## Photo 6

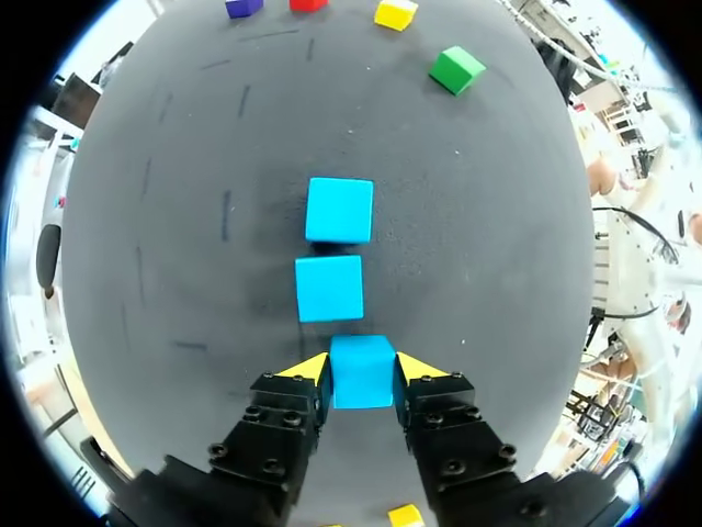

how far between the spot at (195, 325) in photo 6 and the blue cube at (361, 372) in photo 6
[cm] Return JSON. {"value_cm": 11.5}
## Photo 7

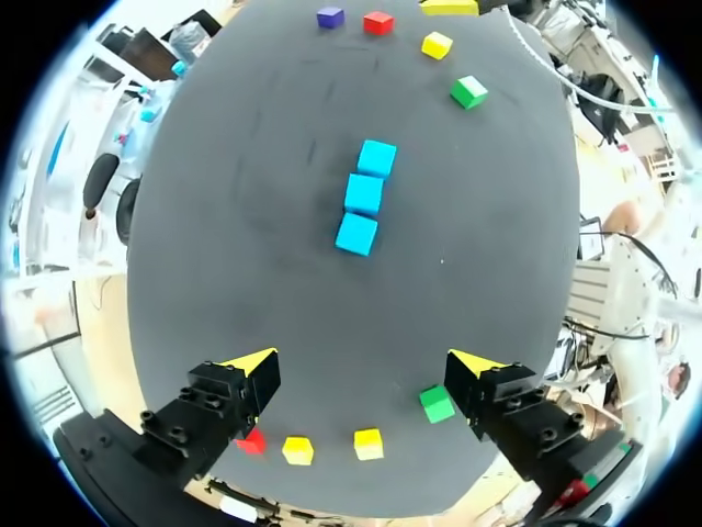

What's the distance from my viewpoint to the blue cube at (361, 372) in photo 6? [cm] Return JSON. {"value_cm": 10.0}
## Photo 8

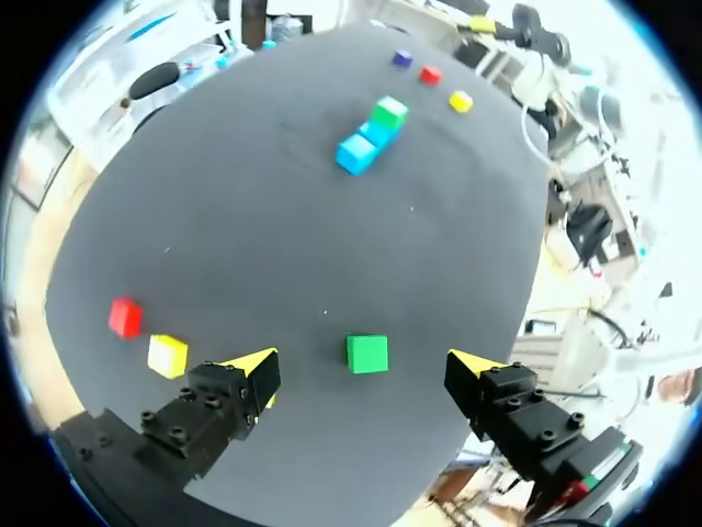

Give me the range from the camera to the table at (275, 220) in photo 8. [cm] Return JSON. {"value_cm": 22.1}
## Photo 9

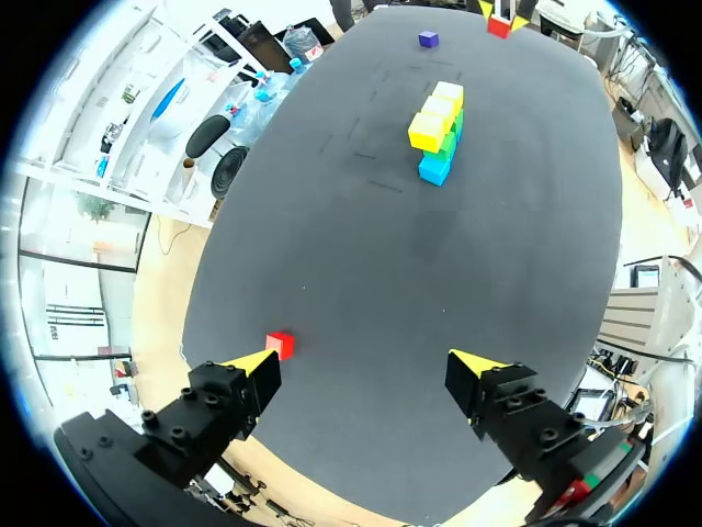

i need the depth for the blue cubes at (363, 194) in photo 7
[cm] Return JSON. {"value_cm": 19.7}
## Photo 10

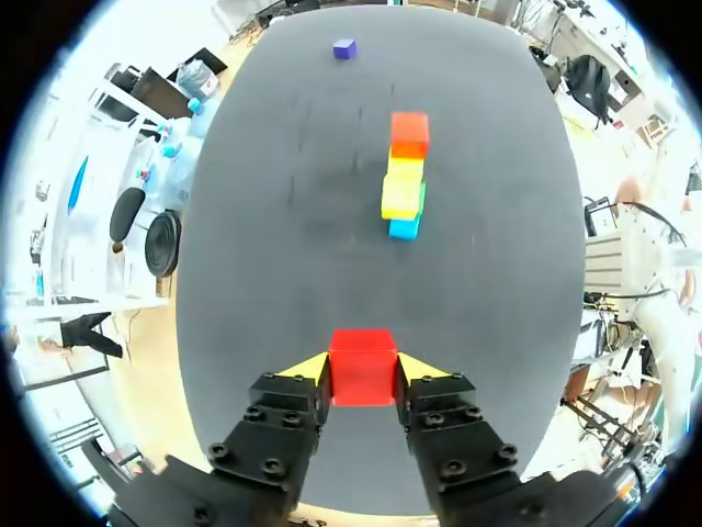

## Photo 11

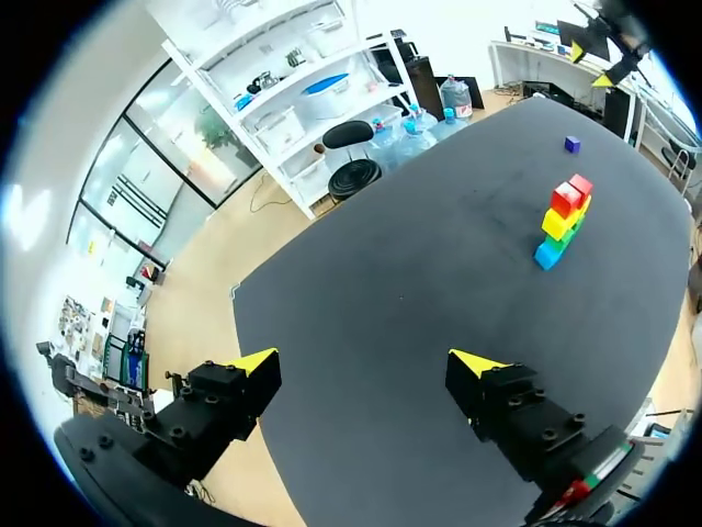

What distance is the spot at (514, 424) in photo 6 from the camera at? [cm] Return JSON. {"value_cm": 16.7}
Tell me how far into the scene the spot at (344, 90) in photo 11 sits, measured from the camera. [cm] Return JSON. {"value_cm": 111.3}
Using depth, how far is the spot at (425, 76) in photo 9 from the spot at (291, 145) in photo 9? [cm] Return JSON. {"value_cm": 27.7}
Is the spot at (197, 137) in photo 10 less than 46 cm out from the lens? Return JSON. {"value": false}
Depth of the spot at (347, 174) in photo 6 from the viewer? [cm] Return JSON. {"value_cm": 13.3}
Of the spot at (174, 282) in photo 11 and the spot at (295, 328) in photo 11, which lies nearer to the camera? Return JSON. {"value": "spot at (295, 328) in photo 11"}
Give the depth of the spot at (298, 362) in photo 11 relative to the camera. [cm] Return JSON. {"value_cm": 34.8}
